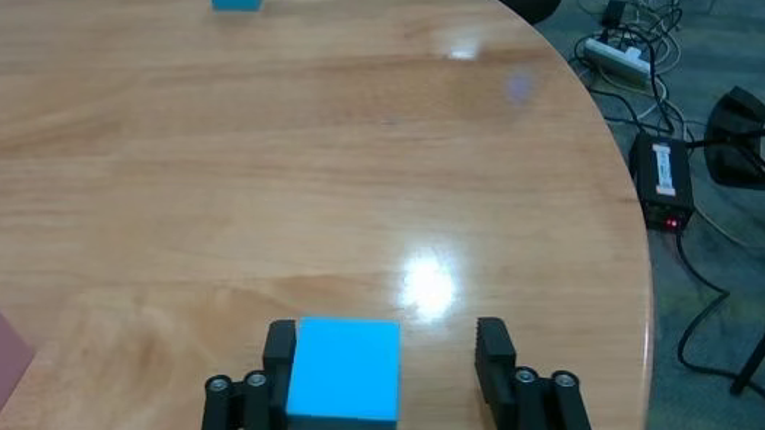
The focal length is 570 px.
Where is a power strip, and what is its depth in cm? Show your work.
Position in the image: (611, 60)
Endpoints: (584, 44), (649, 70)
Size in pixels = √((649 - 584)² + (70 - 44)²) = 70 px
Physical size ≈ 18.3 cm
Distance = focal length · physical size / size in pixels = 570 · 18.3 / 70 = 149.0 cm
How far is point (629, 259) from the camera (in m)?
0.22
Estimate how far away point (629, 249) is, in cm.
22.3
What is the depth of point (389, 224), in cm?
23.6
